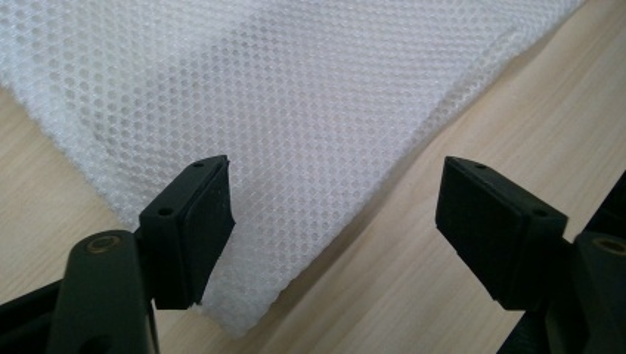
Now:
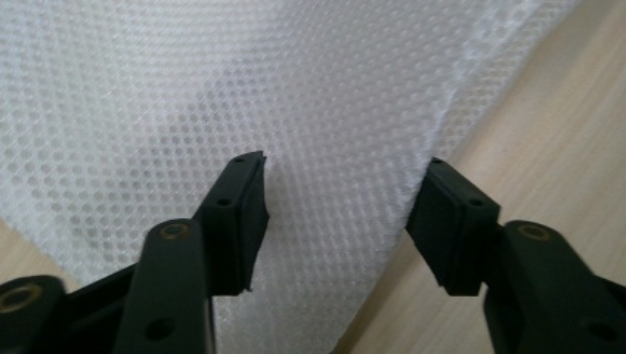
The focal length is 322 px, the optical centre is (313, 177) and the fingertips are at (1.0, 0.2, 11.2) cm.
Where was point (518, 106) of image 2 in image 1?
[504, 91]
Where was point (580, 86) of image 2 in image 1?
[552, 82]
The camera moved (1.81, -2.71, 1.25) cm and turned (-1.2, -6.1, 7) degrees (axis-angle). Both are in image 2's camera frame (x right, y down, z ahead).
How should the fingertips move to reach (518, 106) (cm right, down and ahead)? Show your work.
Same point in image 1: (504, 91)
Lens distortion: small
With the camera's turn undone = (504, 91) rotated by (1.2, 6.1, -7) degrees = (541, 51)
Disparity in y = 51 − 106 = -55 px
Pixels from centre = 51 − 177 = -126 px
Depth = (focal length × move down − pixels from centre × move ahead) ÷ disparity = (322 × (-2.71) − (-126) × 1.25) ÷ (-55) = (-872.62 − (-157.5)) ÷ (-55) = -715.12 ÷ (-55) = 13.0 cm
Right of the camera = (x − centre x) × depth ÷ focal length = (518 − 313) × 13.0 ÷ 322 = 8.3 cm
Down from the camera = (y − centre y) × depth ÷ focal length = (106 − 177) × 13.0 ÷ 322 = -2.9 cm
From the fingertips = (right, down, depth) − fingertips = (8.3, -2.9, 13.0) − (1.0, 0.2, 11.2) = (7.3, -3.1, 1.8) cm
Between the fingers? no
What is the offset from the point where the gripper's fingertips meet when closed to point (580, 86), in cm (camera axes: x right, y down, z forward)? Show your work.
Same point in image 1: (552, 82)
Lens distortion: small
With the camera's turn undone = (552, 82) rotated by (1.2, 6.1, -7) degrees = (596, 32)
Disparity in y = 32 − 86 = -54 px
Pixels from centre = 32 − 177 = -145 px
Depth = (focal length × move down − pixels from centre × move ahead) ÷ disparity = (322 × (-2.71) − (-145) × 1.25) ÷ (-54) = (-872.62 − (-181.25)) ÷ (-54) = -691.37 ÷ (-54) = 12.8 cm
Right of the camera ≈ 10.8 cm
Down from the camera ≈ -3.7 cm
From the fingertips = (right, down, depth) − fingertips = (10.8, -3.7, 12.8) − (1.0, 0.2, 11.2) = (9.8, -3.9, 1.6) cm
Between the fingers? no
